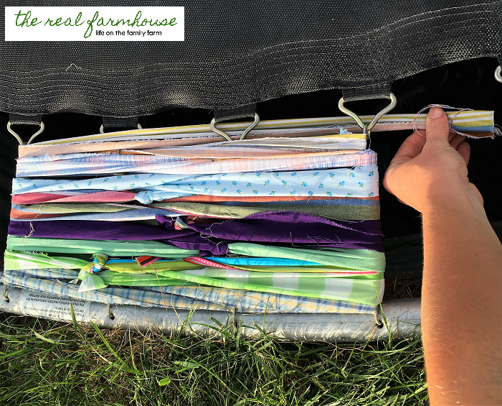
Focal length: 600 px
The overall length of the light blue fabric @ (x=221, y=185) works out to forty-one centimetres.
